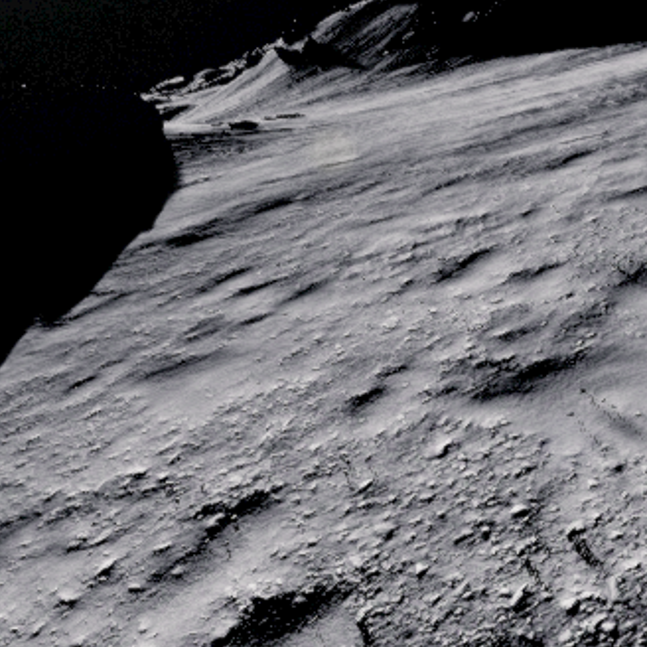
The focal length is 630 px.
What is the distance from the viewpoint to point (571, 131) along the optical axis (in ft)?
39.7

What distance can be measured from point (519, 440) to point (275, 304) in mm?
4548

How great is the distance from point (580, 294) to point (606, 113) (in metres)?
9.52

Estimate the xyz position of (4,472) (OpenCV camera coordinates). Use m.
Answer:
(-2.83, 1.32, 6.49)

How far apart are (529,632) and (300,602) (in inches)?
50.1

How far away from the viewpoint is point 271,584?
12.5 feet

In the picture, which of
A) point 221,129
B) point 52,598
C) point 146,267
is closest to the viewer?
point 52,598

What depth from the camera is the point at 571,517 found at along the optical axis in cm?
332

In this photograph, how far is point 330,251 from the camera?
932 centimetres

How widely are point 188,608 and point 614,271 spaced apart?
4.44m

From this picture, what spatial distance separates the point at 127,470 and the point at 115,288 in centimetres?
632

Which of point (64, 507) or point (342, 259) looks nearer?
point (64, 507)

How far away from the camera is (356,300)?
7.24 metres

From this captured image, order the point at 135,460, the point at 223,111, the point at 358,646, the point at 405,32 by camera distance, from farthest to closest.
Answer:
the point at 223,111 > the point at 405,32 > the point at 135,460 > the point at 358,646

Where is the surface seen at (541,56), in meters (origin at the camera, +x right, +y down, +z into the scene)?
(15.19, -18.79, 41.05)

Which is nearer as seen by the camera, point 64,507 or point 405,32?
point 64,507

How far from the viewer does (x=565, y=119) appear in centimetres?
1359

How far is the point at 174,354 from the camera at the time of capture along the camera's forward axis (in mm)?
7743

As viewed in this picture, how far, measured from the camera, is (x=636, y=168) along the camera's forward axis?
830 centimetres

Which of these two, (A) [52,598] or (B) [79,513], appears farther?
(B) [79,513]

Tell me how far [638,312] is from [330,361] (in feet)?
9.23

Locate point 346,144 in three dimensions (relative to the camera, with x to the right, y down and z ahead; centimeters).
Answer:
(73, -543, 1884)

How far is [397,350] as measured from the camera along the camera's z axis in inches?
229
